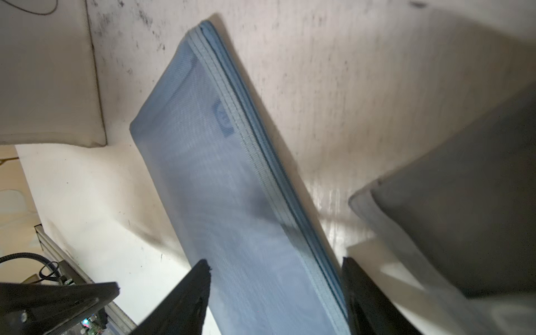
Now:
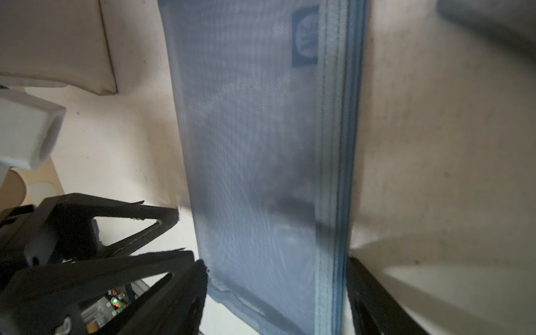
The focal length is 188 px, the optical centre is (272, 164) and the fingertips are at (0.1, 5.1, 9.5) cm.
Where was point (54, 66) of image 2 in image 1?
[47, 128]
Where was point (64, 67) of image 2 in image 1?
[57, 127]
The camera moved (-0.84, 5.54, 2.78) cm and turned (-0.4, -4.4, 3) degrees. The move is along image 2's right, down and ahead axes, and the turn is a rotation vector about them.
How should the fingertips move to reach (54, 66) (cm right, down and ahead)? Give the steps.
Match in image 1: (47, 128)
Lens distortion: small
With the camera's turn undone = (47, 128) rotated by (0.4, 4.4, -3) degrees = (78, 140)
Parallax in y = 140 - 66 = 74 px
Pixels from centre = 140 - 164 = -24 px
Depth = (focal length · move down - pixels from centre · move ahead) / parallax = (188 · 5.54 - (-24) · 2.78) / 74 = (1041.52 - (-66.72)) / 74 = 1108.24 / 74 = 15.0 cm
Right of the camera ≈ -17.5 cm
Down from the camera ≈ -7.3 cm
Offset = (right, down, depth) - fingertips = (-17.5, -7.3, 15.0) - (0.1, 5.1, 9.5) = (-17.6, -12.4, 5.5) cm
Between the fingers? no
